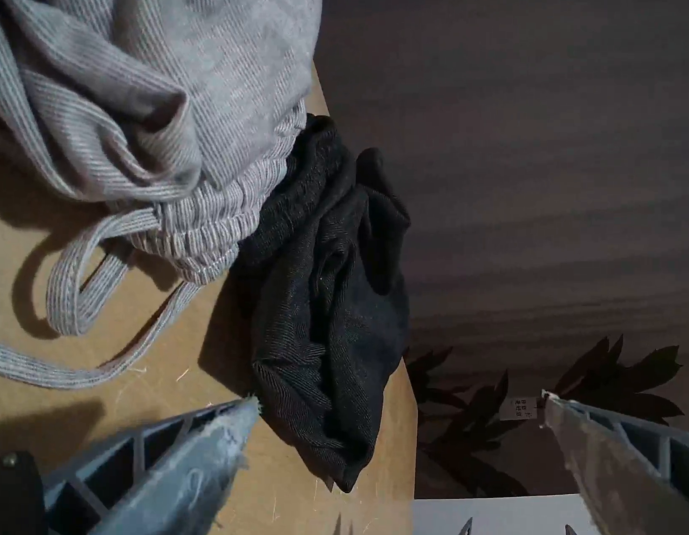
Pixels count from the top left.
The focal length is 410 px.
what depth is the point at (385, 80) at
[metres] 0.903 metres.
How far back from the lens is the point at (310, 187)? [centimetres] 25.4 centimetres.
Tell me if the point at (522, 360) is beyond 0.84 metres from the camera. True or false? True.
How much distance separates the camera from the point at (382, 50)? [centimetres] 86.3 centimetres.
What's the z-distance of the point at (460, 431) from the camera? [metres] 1.282 metres.
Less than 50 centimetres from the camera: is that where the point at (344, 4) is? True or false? False.
